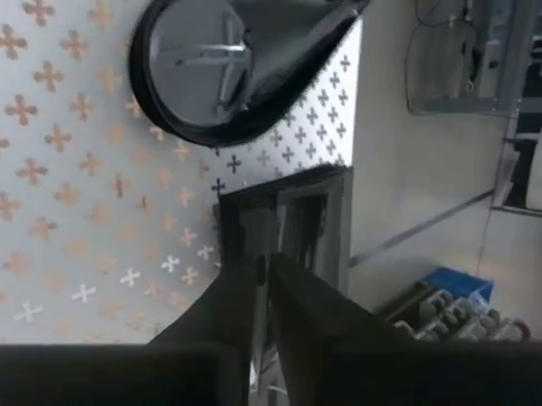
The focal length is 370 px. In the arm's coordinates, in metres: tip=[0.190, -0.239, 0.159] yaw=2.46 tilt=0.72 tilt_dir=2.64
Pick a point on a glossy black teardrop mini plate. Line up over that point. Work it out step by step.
Glossy black teardrop mini plate: at (223, 68)
Where the gripper would land: (187, 235)
Error right in the image ≈ 0.000 m
Error up in the image ≈ 0.058 m
Image right, in the arm's axes = (cos(yaw), sin(yaw)) = (cos(2.46), sin(2.46)) = (-0.777, 0.630)
Image up, in the arm's axes = (-sin(yaw), cos(yaw)) = (-0.630, -0.777)
Move = error right * image right + error up * image up = 0.000 * (-0.777, 0.630) + 0.058 * (-0.630, -0.777) = (-0.037, -0.045) m
New position = tip + move = (0.190, -0.239) + (-0.037, -0.045) = (0.153, -0.284) m
Length of the move = sqrt((-0.037)^2 + (-0.045)^2) = 0.058 m
Lined up before the move (within 0.02 m)? 0.058 >= 0.02, so no
